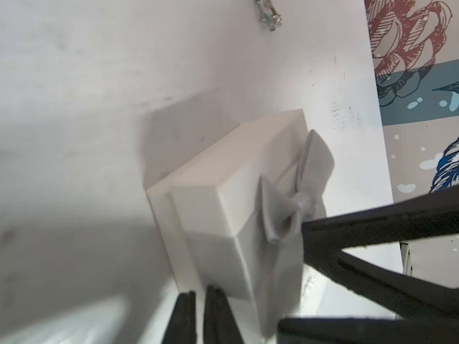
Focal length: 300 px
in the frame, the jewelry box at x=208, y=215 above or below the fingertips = Above.
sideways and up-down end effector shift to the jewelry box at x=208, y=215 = Right 0.2 centimeters, up 2.9 centimeters.
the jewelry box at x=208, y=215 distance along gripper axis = 0.5 centimeters.
